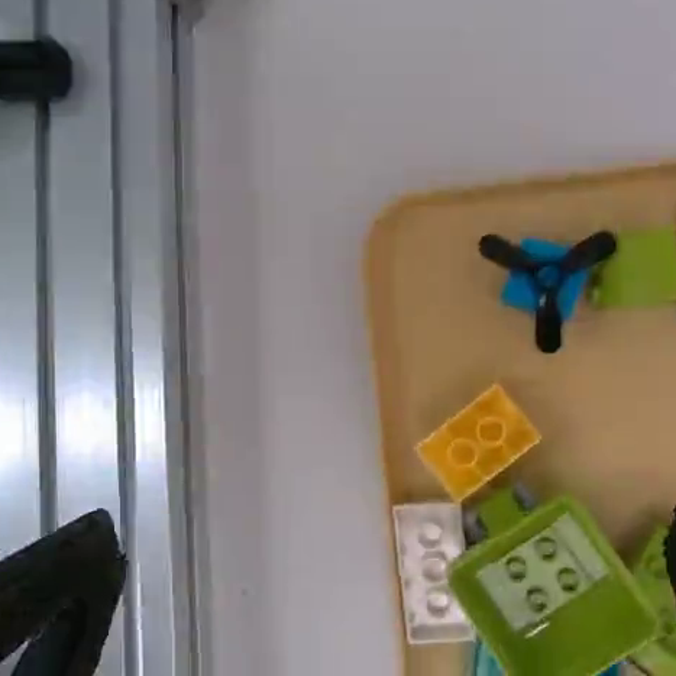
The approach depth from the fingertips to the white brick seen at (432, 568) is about 12.3 centimeters.
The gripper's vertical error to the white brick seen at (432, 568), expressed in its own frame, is 14.7 centimeters down.
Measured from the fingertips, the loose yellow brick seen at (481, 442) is 17.6 centimeters away.
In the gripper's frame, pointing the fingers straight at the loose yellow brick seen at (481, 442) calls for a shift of 4.1 centimeters to the right and 9.0 centimeters down.
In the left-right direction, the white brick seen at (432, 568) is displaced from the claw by 1.8 centimeters to the right.
